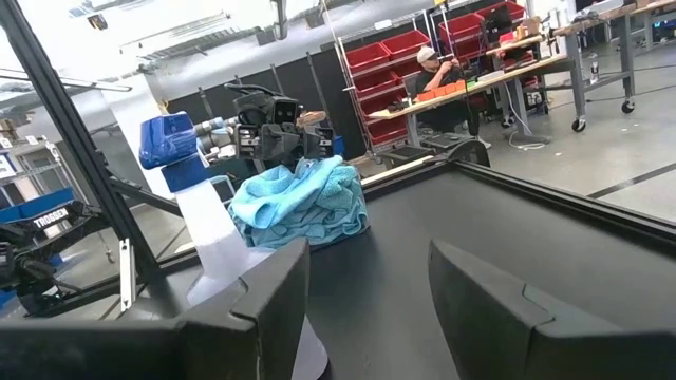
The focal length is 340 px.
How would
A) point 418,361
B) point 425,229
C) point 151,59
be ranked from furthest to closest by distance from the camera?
point 151,59 > point 425,229 > point 418,361

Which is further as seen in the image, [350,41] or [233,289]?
[350,41]

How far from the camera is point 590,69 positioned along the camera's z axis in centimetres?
314.3

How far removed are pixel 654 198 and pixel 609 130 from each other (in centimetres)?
143.7

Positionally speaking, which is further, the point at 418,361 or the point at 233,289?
the point at 418,361

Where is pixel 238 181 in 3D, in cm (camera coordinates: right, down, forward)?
(-81.4, -8.9, 272.3)

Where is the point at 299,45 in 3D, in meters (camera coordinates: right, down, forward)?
(-0.540, -1.915, 4.473)

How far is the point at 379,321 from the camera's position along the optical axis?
0.38 meters

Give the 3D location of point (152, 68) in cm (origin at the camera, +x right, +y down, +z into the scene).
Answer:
(-241.9, -159.8, 437.4)

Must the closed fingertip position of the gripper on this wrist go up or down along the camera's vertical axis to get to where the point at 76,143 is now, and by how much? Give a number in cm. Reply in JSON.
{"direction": "up", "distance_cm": 11.4}

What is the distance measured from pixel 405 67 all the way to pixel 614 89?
231.2 centimetres

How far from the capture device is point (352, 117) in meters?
4.25

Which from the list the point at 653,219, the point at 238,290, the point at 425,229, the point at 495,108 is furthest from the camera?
the point at 495,108

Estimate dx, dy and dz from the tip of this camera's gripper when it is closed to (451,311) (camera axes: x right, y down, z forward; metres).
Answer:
(0.018, 0.012, -0.021)

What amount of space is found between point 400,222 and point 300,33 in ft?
14.55

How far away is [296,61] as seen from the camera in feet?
13.44

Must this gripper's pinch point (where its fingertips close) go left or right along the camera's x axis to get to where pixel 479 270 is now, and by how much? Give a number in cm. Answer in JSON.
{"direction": "right", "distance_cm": 2.2}

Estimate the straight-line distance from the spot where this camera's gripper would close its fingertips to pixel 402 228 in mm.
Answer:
494

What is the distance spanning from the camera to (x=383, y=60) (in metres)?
4.05

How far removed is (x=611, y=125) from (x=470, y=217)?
342.6cm

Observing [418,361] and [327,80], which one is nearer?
[418,361]

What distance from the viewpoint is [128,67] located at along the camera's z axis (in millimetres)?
4275

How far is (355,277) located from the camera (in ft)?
1.60

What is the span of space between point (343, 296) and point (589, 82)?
3.69 m

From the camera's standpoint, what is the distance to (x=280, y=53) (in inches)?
176.14

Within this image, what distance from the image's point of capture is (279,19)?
4288mm

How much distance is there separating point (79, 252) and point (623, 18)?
20.420ft
